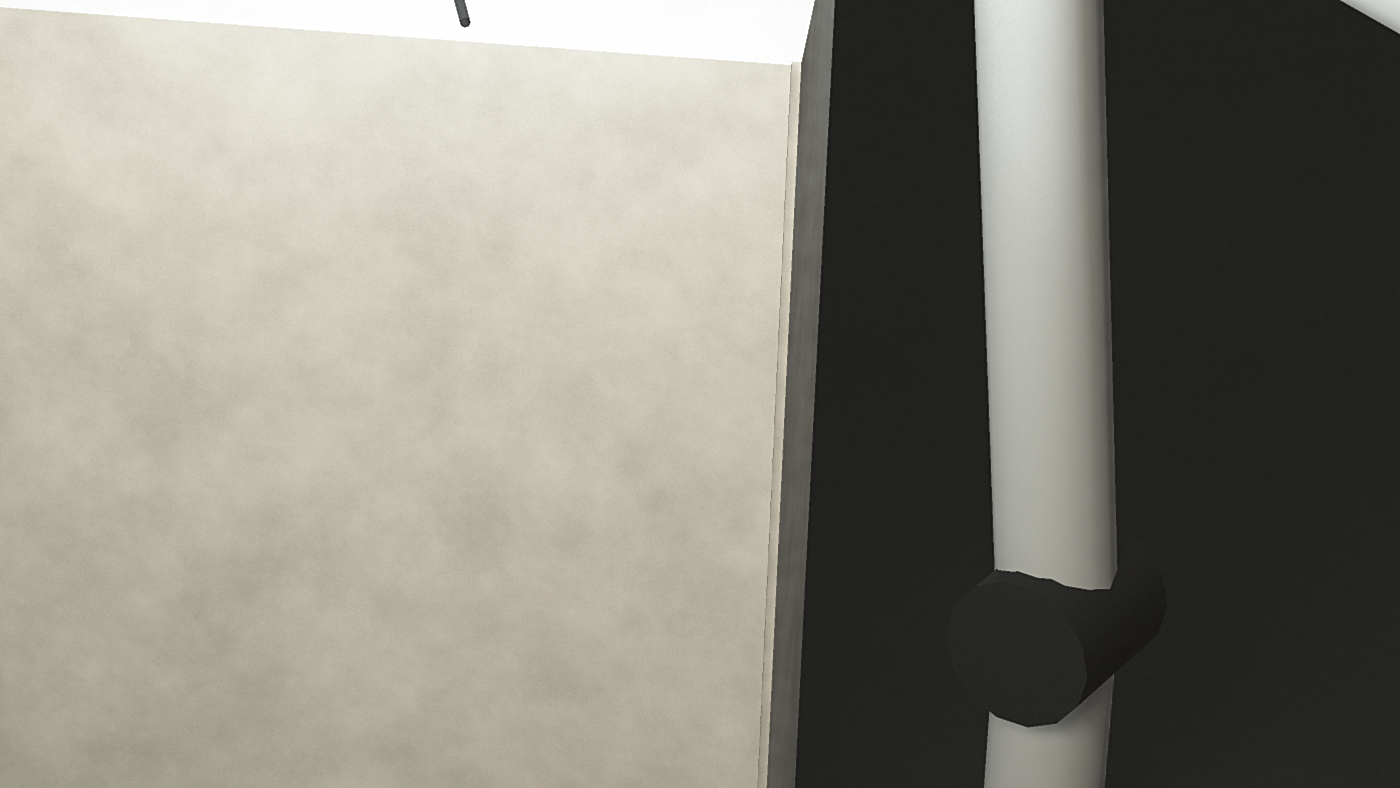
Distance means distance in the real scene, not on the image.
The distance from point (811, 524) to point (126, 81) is 3.2 ft.
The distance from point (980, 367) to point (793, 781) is 2.3 ft.
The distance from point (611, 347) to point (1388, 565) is 3.1 ft.
